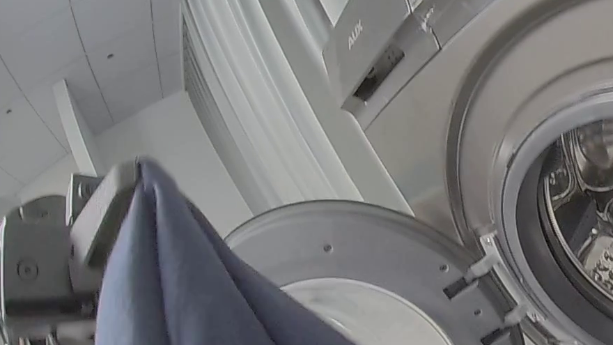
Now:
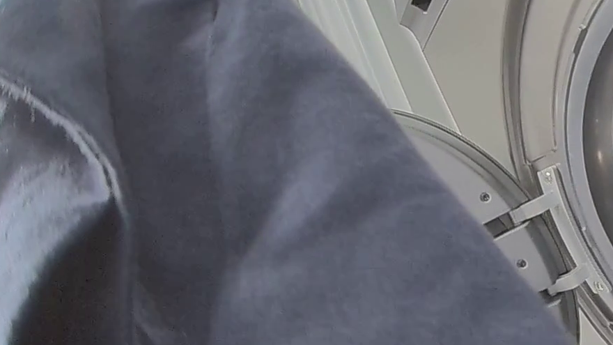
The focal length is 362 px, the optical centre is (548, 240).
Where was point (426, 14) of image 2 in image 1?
[368, 105]
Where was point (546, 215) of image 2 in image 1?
[491, 272]
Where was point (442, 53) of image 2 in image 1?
[385, 139]
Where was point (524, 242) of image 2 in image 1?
[476, 294]
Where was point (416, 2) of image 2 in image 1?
[358, 94]
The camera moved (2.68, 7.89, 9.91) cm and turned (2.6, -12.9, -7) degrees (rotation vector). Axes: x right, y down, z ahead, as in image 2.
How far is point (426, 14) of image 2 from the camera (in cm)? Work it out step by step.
Same point in image 1: (368, 105)
Lens distortion: too large to triangulate
Estimated depth ≈ 33.9 cm
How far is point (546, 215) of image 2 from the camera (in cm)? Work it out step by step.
Same point in image 1: (491, 272)
Lens distortion: small
With the camera's turn undone = (491, 272) rotated by (-2.6, 12.9, 7) degrees = (568, 286)
Disparity in y = 286 - 215 = 71 px
Pixels from centre = 286 - 240 = 46 px
Depth = (focal length · move down - pixels from centre · move ahead) / disparity = (362 · 7.89 - 46 · 9.91) / 71 = (2856.18 - 455.86) / 71 = 2400.32 / 71 = 33.8 cm
